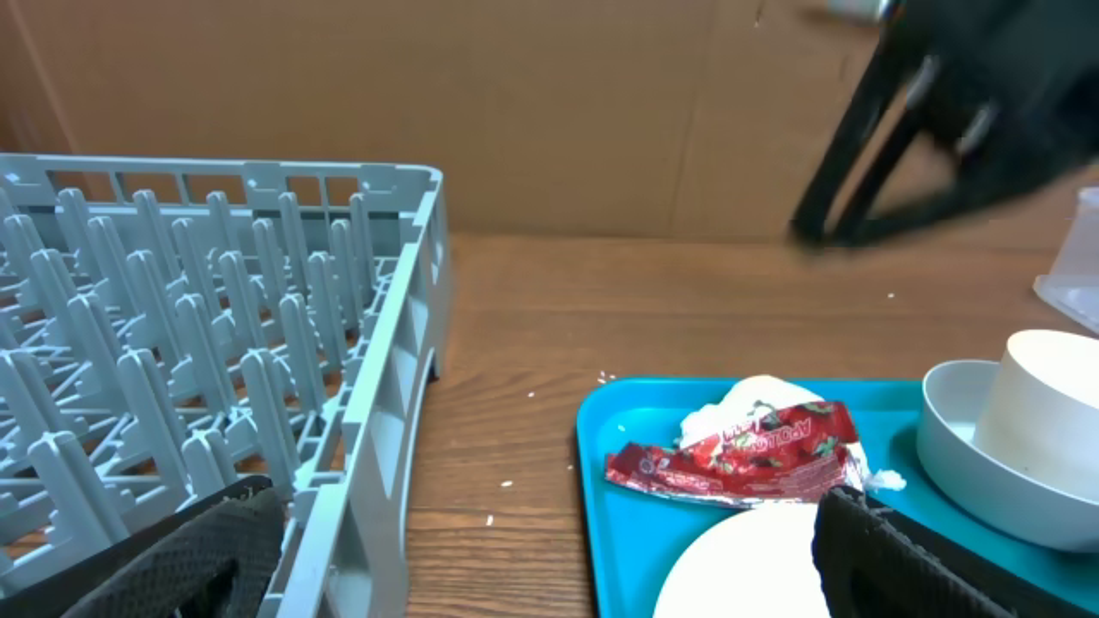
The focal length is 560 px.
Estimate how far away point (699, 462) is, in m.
0.302
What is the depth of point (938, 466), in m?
0.312
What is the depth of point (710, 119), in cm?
56.1
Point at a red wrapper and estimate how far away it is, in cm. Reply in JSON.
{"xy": [780, 457], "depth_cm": 30.0}
